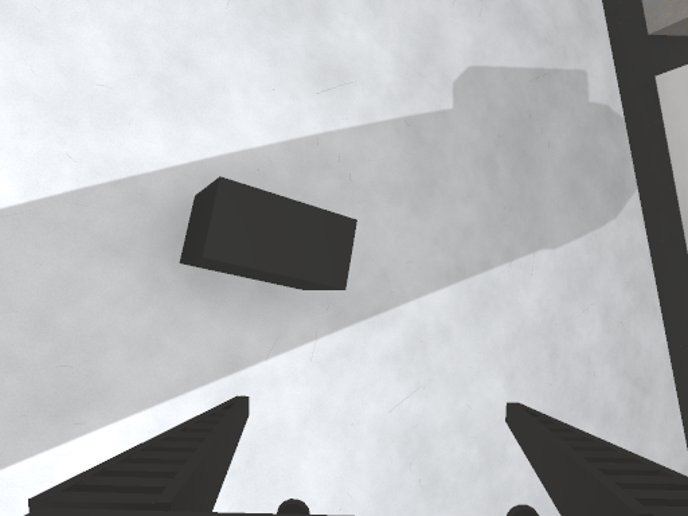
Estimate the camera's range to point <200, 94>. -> Maybe 28.8 cm.
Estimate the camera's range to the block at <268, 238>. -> Maybe 24.5 cm.
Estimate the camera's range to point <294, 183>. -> Maybe 31.7 cm.
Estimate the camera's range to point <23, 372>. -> Maybe 23.4 cm.
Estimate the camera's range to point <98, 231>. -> Maybe 25.5 cm.
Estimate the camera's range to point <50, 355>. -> Maybe 24.0 cm.
